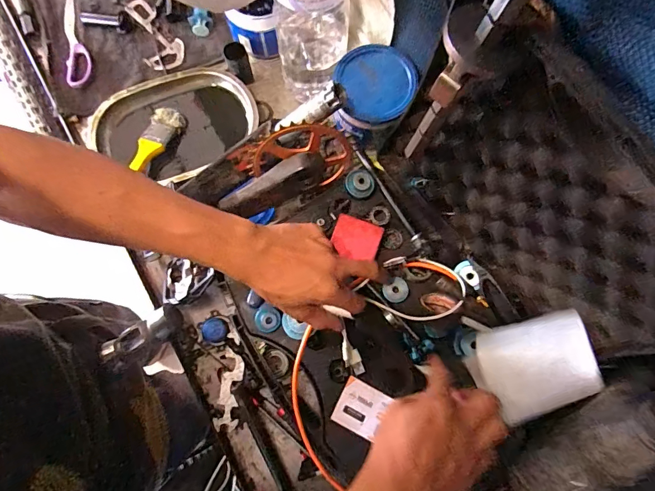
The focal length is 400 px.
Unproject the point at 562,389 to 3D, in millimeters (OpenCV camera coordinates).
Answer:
(219, 134, 376)

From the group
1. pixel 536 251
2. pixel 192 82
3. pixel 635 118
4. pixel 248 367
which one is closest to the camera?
pixel 635 118

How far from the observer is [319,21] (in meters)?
0.57

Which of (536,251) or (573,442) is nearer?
(573,442)

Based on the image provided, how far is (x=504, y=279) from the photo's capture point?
47.8 cm

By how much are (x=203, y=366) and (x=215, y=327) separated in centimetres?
5.1

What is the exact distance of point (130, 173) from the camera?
1.178 ft

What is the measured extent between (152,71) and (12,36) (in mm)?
563

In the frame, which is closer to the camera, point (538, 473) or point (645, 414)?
point (645, 414)

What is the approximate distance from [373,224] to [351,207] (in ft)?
0.13

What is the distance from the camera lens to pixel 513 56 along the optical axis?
0.974 feet

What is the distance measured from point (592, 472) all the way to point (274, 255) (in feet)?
1.07

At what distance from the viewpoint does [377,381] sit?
1.465ft

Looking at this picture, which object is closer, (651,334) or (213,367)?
(651,334)

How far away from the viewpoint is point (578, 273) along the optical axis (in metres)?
0.39

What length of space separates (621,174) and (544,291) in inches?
7.02

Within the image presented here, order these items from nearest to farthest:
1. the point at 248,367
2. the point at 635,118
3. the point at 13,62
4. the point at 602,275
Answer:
the point at 635,118 < the point at 602,275 < the point at 248,367 < the point at 13,62

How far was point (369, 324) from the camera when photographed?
1.566 feet

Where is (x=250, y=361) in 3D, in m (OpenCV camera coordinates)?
(-0.094, 0.143, 0.496)

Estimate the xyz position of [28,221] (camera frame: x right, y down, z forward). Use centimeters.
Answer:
(-24.7, -2.0, 33.3)

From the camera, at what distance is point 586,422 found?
1.132 ft

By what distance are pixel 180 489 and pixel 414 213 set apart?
705 millimetres
